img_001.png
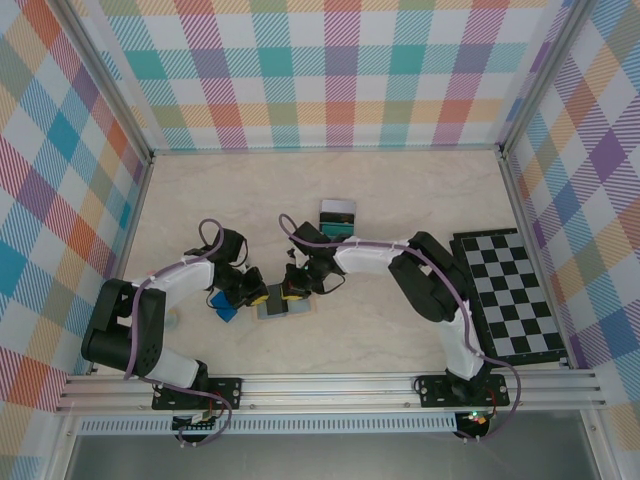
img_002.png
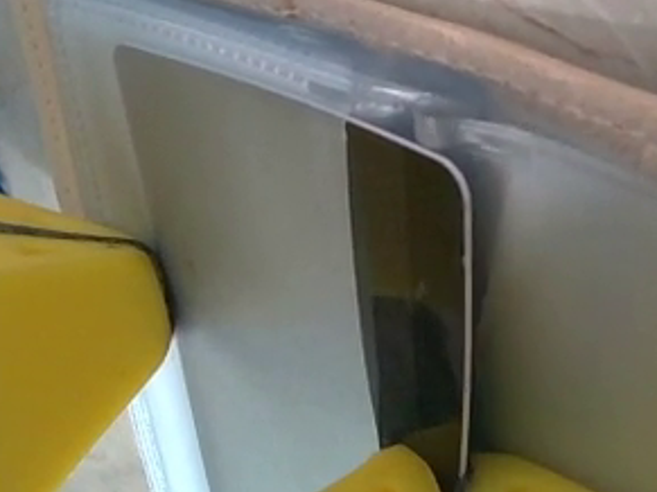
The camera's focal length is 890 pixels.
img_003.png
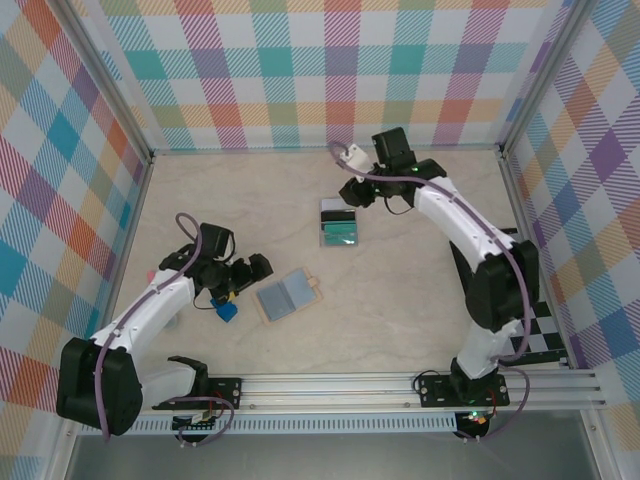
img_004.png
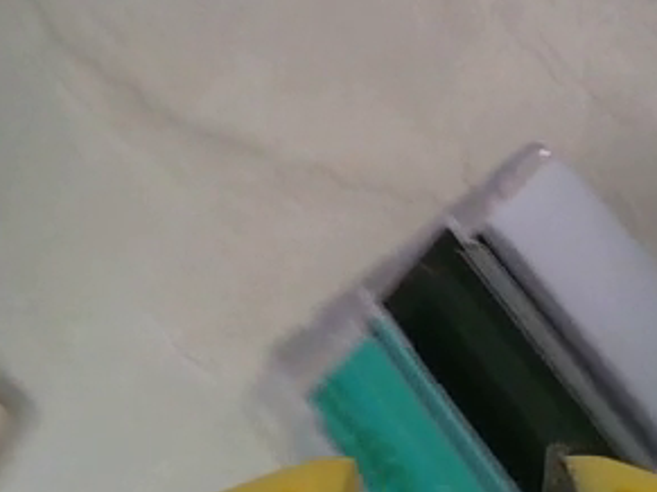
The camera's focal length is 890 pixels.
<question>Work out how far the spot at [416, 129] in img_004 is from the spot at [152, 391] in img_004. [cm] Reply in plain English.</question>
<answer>Close to 13.0 centimeters.</answer>
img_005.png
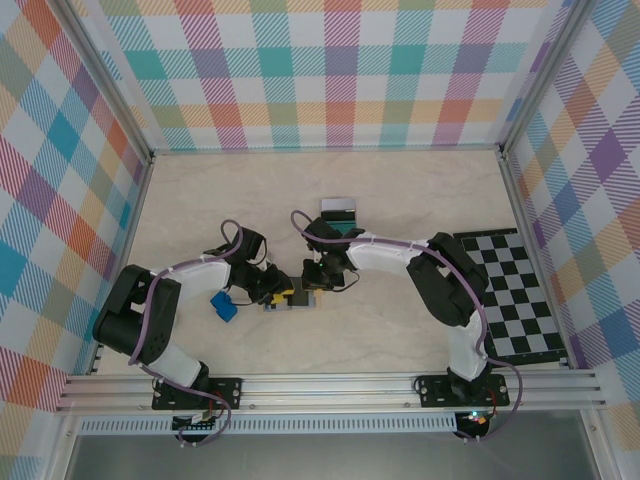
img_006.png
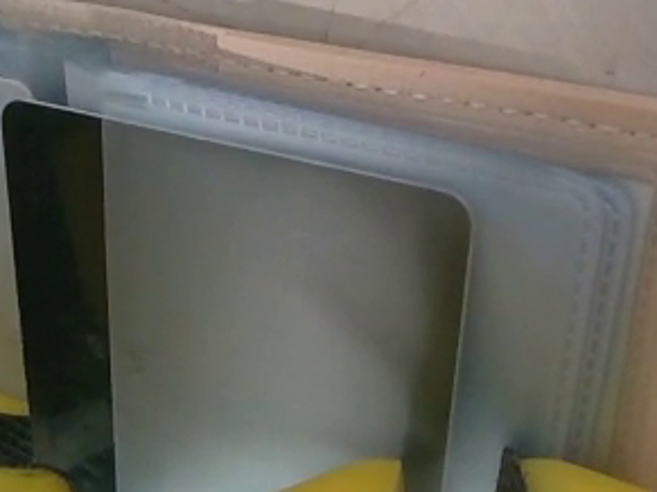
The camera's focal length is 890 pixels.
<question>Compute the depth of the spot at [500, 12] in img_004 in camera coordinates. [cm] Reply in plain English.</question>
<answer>That's 33.5 centimeters.</answer>
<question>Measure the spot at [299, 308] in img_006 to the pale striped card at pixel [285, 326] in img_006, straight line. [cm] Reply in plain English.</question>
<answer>I'd say 0.3 centimeters.</answer>
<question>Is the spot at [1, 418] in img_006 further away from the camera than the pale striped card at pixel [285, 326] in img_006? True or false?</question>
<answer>True.</answer>
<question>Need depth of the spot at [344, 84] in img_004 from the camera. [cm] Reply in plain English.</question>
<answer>33.6 centimeters, roughly.</answer>
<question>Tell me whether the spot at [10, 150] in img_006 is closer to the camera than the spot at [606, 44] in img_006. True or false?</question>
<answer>False.</answer>
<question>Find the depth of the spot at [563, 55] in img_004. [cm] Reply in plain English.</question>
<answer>Maybe 32.7 centimeters.</answer>
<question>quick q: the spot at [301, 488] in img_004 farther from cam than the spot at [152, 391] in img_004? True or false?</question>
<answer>False.</answer>
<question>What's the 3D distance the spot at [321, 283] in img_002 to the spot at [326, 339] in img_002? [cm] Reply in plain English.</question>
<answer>approx 0.8 centimeters</answer>
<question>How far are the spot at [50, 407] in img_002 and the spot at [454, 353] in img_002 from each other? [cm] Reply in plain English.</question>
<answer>About 5.0 centimeters, straight-line.</answer>
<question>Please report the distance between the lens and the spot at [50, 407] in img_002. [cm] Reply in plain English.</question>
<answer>10.7 centimeters, roughly.</answer>
